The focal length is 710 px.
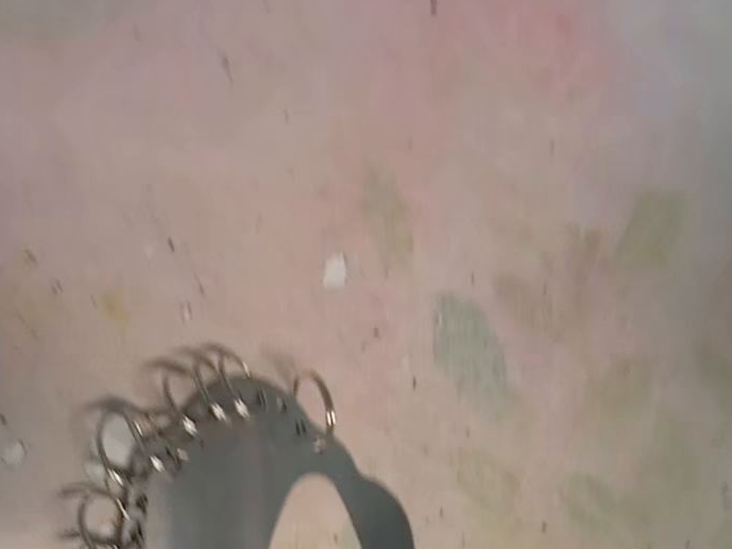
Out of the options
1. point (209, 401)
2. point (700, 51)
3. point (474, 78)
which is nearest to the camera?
point (209, 401)

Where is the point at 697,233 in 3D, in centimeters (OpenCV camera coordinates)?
(13.1, -1.0, 39.1)

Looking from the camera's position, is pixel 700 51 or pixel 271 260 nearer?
pixel 271 260

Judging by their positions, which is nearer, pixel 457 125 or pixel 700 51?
pixel 457 125

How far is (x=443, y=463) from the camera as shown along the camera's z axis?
10.82 inches

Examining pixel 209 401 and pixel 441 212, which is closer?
pixel 209 401

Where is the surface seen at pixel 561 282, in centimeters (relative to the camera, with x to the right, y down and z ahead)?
(7.0, 0.7, 33.0)

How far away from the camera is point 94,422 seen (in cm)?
19.1

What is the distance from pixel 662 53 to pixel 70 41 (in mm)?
269

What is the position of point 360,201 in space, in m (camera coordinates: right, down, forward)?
(-0.004, -0.022, 0.273)

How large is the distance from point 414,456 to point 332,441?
0.036 metres

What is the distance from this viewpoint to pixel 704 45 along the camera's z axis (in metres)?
0.415

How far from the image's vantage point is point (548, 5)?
35.4cm

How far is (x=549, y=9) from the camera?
353 mm

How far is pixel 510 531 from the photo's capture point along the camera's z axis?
0.953ft

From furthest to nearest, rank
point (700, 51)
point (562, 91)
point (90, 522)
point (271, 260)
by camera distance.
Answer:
point (700, 51), point (562, 91), point (271, 260), point (90, 522)

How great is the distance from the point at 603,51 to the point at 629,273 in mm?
85

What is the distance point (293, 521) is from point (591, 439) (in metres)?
0.143

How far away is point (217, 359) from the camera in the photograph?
22.3cm

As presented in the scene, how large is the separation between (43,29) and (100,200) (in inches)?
1.88

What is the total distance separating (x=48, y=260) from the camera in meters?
0.193

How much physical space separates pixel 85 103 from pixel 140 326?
0.063 metres

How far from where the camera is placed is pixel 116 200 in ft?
0.694
